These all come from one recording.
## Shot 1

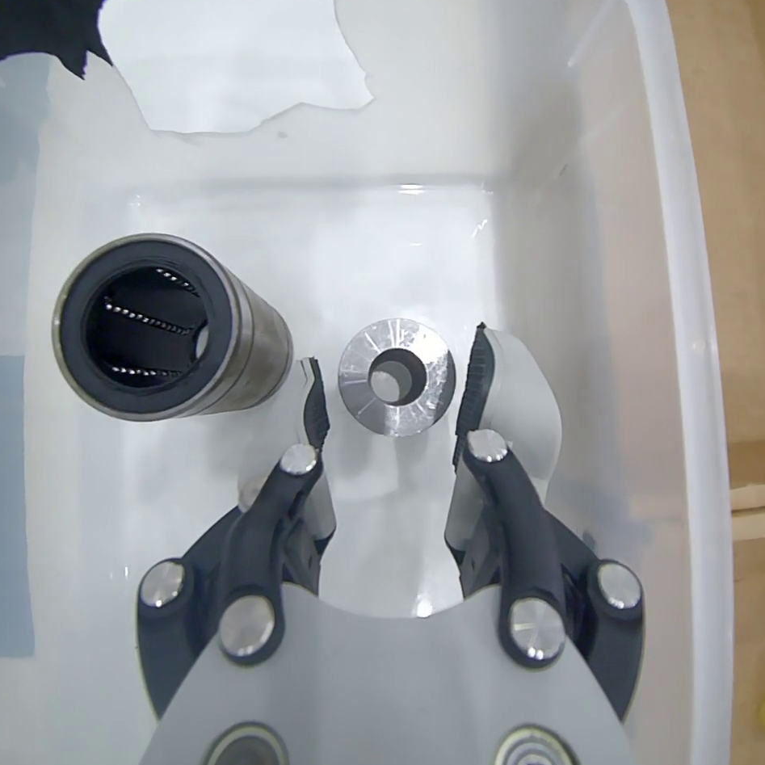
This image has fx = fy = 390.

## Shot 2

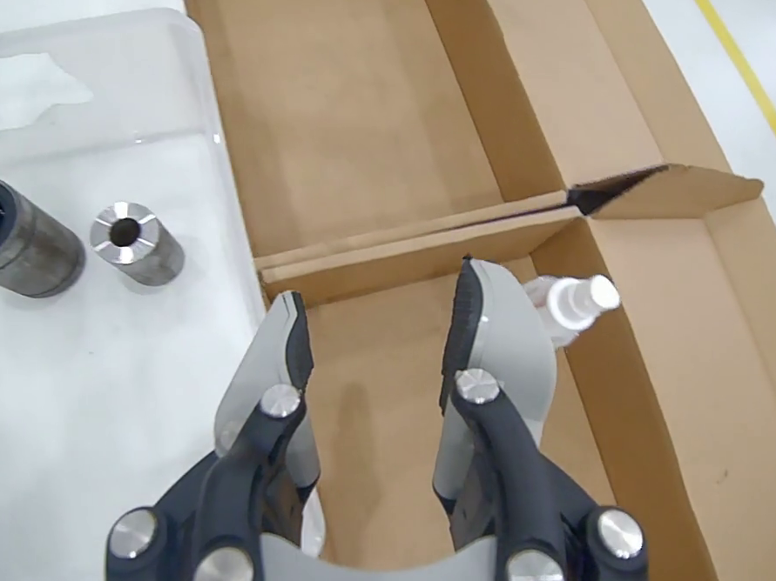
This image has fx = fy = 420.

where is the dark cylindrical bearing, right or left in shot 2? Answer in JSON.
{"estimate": "left"}
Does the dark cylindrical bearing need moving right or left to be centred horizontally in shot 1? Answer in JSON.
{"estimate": "right"}
